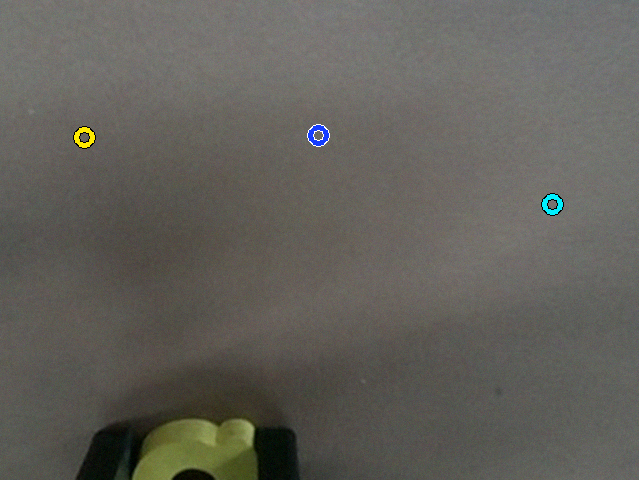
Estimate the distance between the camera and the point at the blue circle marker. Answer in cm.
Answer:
14.1 cm
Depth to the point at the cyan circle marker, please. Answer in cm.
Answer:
14.9 cm
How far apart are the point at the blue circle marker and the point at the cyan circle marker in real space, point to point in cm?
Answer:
4.5 cm
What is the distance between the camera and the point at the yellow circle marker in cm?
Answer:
13.7 cm
